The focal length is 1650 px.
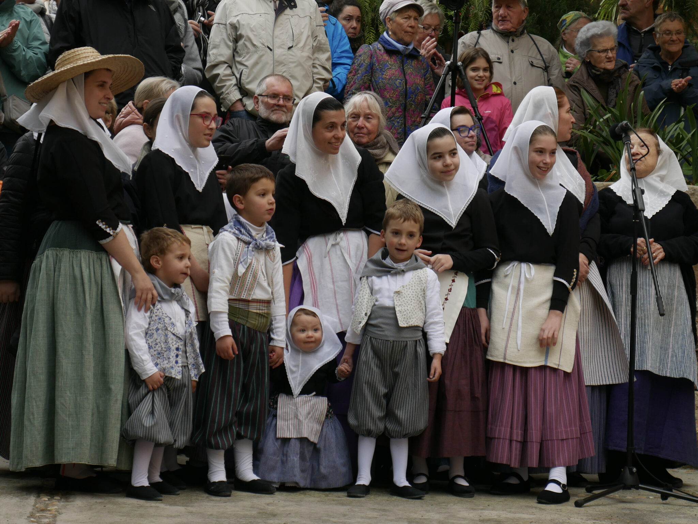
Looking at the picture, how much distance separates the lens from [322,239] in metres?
9.12

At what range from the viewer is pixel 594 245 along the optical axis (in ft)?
31.2

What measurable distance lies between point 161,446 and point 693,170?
20.2ft

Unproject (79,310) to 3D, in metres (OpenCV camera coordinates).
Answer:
(-1.23, 0.22, 7.55)

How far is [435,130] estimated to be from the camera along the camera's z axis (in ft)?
29.1

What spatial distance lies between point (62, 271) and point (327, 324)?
1.80 meters

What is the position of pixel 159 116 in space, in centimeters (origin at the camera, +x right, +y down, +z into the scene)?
(-99, -76, 861)

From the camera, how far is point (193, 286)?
8430 mm

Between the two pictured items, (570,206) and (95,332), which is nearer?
(95,332)

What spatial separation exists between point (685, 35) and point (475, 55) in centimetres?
429

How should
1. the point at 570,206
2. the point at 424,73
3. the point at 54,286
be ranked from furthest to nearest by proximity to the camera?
1. the point at 424,73
2. the point at 570,206
3. the point at 54,286

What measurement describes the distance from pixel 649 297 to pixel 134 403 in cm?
338

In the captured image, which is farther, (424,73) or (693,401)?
(424,73)

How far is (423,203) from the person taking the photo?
894 centimetres

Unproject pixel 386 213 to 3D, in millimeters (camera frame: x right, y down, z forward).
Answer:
(196, -255, 8664)

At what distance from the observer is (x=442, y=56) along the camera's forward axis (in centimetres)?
1377

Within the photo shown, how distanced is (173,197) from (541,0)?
1049 cm

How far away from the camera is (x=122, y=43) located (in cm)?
1219

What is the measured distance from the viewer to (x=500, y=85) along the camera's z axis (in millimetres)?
12914

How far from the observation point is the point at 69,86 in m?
7.66

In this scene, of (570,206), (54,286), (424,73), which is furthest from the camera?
(424,73)

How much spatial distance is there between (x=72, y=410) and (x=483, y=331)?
8.13 feet
